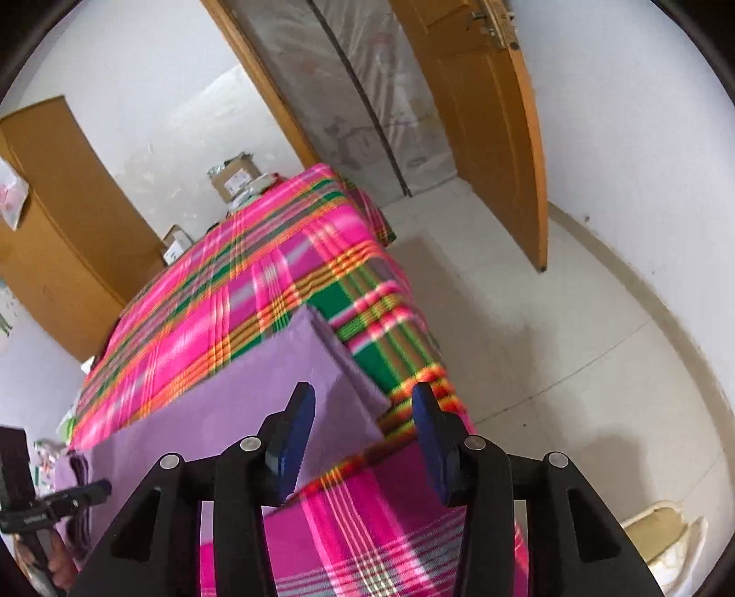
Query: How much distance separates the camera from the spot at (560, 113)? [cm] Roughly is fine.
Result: Approximately 67 centimetres.
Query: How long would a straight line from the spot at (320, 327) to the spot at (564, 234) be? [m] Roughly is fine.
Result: Approximately 1.30 metres.
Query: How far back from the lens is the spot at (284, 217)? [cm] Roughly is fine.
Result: Approximately 39 centimetres.
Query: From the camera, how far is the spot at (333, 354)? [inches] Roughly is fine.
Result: Approximately 7 inches.
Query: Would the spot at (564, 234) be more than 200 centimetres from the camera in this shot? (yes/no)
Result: No.
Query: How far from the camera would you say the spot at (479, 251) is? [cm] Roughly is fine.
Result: Approximately 120 centimetres.
